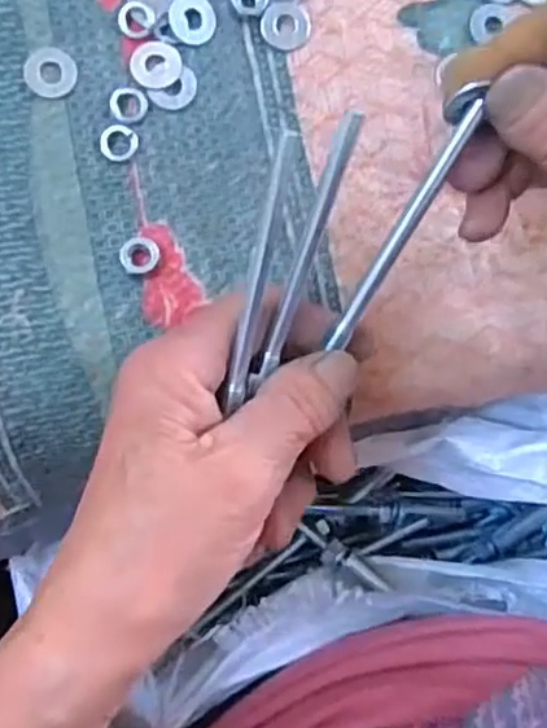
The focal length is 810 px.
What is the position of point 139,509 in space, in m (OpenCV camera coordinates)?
(-0.038, 0.040, 0.229)

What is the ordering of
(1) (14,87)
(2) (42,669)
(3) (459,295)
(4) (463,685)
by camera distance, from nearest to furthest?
(2) (42,669)
(1) (14,87)
(3) (459,295)
(4) (463,685)

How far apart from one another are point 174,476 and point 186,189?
11.4 centimetres

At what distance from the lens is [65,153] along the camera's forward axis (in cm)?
28.3

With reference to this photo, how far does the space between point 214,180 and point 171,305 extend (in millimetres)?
50

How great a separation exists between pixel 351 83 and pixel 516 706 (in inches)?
8.82

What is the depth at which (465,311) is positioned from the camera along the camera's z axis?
12.08 inches

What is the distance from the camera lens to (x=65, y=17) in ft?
0.921

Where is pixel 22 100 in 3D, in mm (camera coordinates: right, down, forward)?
(-91, -96, 279)

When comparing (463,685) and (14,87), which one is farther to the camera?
(463,685)

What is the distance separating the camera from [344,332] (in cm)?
26.2

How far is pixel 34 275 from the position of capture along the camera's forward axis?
28.0 centimetres

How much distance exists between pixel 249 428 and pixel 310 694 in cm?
16.0

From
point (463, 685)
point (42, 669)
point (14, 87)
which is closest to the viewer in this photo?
point (42, 669)

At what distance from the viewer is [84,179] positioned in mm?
285

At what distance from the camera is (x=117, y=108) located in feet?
0.931

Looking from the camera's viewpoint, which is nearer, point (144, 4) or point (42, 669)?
point (42, 669)

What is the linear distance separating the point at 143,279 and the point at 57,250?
32 mm

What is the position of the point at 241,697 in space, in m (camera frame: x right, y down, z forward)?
(-0.014, 0.138, 0.354)

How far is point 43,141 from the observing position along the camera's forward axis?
0.281 m

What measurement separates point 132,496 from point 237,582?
200 millimetres

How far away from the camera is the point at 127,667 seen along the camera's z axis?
0.234 m

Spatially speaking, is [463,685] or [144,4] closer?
[144,4]
